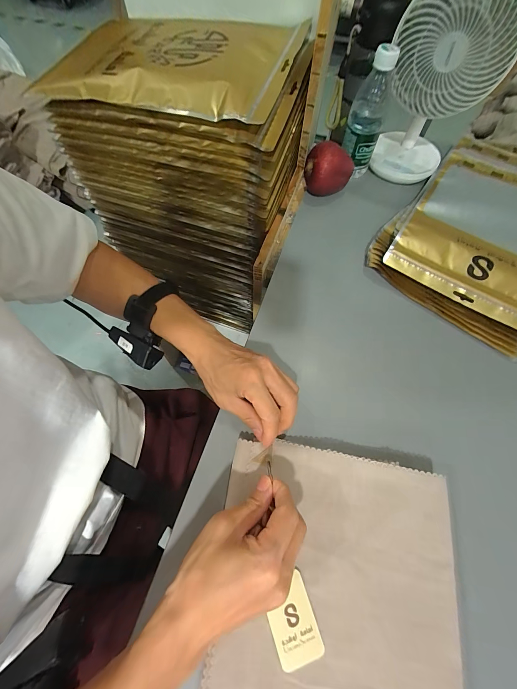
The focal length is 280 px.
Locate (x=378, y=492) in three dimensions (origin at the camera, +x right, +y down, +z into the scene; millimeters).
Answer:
(126, 156, 295)

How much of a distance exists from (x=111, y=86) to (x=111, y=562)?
0.602m

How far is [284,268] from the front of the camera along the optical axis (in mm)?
449

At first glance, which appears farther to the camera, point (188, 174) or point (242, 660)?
point (188, 174)

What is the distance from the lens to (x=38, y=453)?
284 millimetres

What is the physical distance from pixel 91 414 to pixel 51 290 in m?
0.152

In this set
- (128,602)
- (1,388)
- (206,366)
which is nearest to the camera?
(1,388)

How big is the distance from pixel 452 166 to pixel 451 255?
0.822 feet

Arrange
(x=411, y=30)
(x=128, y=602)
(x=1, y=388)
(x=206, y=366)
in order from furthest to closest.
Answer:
(x=411, y=30) > (x=128, y=602) > (x=206, y=366) > (x=1, y=388)

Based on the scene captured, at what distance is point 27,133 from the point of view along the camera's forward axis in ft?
3.689

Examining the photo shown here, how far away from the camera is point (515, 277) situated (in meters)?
0.399

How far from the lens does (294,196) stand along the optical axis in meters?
0.535

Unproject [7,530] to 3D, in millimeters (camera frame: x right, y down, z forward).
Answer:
(-235, 175, 264)

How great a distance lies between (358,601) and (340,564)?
0.030 m

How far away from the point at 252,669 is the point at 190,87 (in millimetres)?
626

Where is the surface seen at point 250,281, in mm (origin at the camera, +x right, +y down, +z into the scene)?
(-17, -133, 594)

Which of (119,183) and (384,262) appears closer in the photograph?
(384,262)

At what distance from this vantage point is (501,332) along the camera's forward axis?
382mm

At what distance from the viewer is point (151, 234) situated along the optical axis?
0.569 meters

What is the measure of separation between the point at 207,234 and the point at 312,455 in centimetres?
41.7

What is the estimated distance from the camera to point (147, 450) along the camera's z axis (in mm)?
417

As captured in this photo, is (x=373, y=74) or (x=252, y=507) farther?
(x=373, y=74)

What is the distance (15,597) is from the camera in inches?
10.48
